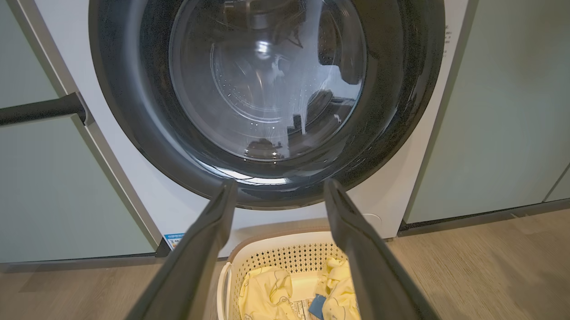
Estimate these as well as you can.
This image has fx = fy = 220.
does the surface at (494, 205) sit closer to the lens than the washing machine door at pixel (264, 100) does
No
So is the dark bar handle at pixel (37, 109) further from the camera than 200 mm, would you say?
Yes
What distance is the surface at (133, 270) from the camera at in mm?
636 mm
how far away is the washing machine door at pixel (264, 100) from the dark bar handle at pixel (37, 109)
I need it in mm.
371 mm
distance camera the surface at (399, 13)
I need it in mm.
277 mm
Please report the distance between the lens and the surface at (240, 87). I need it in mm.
356 mm
